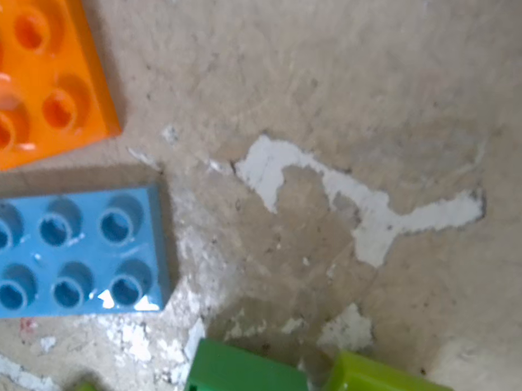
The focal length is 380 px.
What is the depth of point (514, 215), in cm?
9.4
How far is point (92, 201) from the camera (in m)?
0.095
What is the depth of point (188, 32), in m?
0.091
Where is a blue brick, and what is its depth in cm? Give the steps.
Position in the image: (64, 253)
Opposite edges: (40, 196), (50, 315)
Span in the image = sqrt((50 - 40)^2 + (315 - 196)^2) = 119 px
True span: about 3.1 cm
Distance = focal length * true span / span in the image = 380 * 3.1 / 119 = 9.9 cm
